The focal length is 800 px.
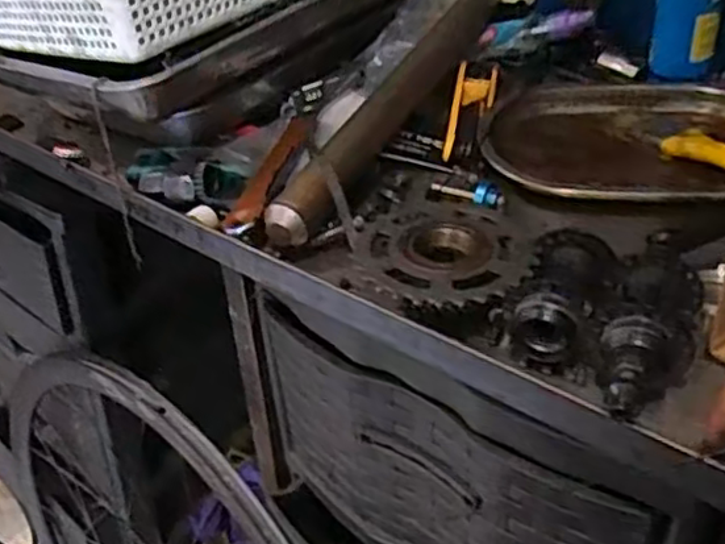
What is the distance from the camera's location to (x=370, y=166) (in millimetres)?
607

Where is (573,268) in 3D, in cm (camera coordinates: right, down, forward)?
(12.1, -0.2, 48.1)

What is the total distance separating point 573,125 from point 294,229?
252 mm

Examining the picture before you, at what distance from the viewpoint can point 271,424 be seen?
70.8 cm

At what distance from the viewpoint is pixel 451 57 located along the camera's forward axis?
0.71 metres

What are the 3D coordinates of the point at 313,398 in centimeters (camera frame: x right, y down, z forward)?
(-3.8, 9.6, 60.9)

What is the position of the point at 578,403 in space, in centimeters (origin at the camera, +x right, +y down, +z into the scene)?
(10.7, 6.6, 41.8)

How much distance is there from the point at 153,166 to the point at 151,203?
0.05 metres

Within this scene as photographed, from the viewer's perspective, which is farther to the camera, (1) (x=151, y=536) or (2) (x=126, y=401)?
(1) (x=151, y=536)

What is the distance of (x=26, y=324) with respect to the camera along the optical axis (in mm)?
1028

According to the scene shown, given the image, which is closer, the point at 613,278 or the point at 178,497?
the point at 613,278

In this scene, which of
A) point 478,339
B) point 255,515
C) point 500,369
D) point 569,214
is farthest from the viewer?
point 255,515

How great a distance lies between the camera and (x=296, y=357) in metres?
0.60

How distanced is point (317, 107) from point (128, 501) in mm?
660

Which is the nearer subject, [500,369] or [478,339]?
[500,369]

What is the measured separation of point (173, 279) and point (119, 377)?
23.2cm

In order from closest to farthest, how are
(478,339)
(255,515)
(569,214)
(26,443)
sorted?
(478,339)
(569,214)
(255,515)
(26,443)

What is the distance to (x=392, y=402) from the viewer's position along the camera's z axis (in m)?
0.55

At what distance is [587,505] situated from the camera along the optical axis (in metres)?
0.47

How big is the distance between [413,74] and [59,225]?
0.40 m

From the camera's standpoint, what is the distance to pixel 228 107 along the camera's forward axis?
2.184 feet

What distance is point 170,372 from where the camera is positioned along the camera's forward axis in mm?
1029

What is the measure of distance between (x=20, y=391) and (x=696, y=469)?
33.16 inches
